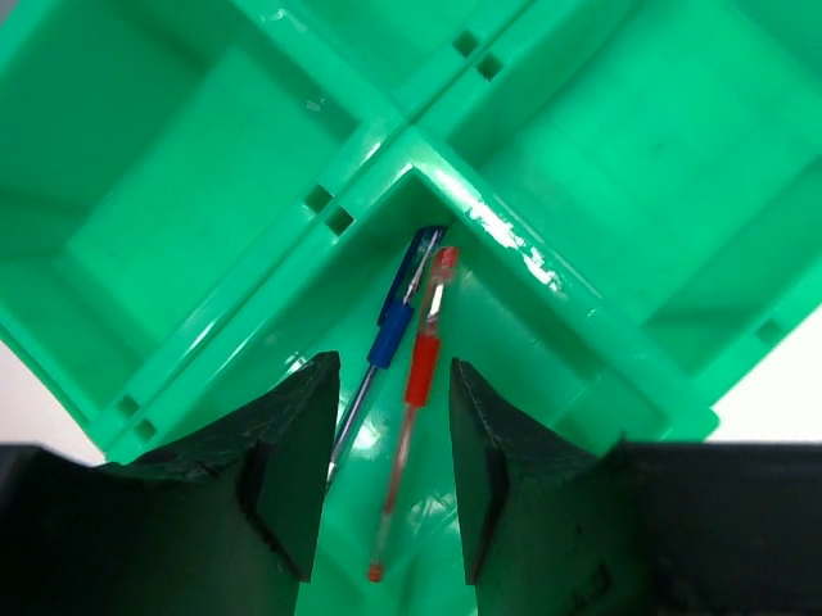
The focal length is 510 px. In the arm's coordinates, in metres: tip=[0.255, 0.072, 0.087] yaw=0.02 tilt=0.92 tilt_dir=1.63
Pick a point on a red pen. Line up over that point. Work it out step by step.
Red pen: at (427, 345)
Where the gripper would land: (407, 357)
Offset right in the picture ~ 0.009 m
Offset up in the picture ~ 0.006 m
Picture right, in the arm's axes = (cos(yaw), sin(yaw)) = (cos(0.02), sin(0.02)) = (1.000, 0.020)
Picture up, in the arm's axes = (-sin(yaw), cos(yaw)) = (-0.020, 1.000)
Move = offset right * picture right + offset up * picture up = 0.009 * (1.000, 0.020) + 0.006 * (-0.020, 1.000) = (0.009, 0.006) m
Target = tip + move = (0.255, 0.072) + (0.009, 0.006) = (0.264, 0.078) m
Distance to move = sqrt(0.009**2 + 0.006**2) = 0.011 m
Lined up already (within 0.02 m)? 0.011 < 0.02, so yes
